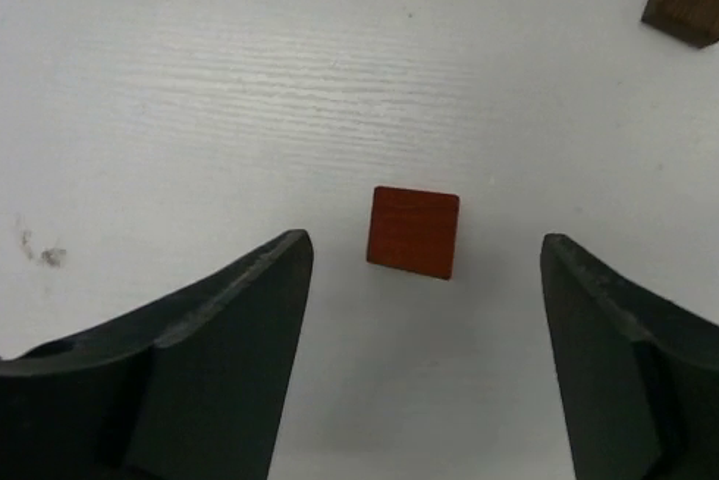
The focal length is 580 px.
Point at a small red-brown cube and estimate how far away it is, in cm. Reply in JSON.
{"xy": [414, 232], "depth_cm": 20.7}
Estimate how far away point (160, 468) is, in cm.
7.3
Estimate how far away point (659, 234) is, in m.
0.236
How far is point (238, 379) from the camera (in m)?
0.101
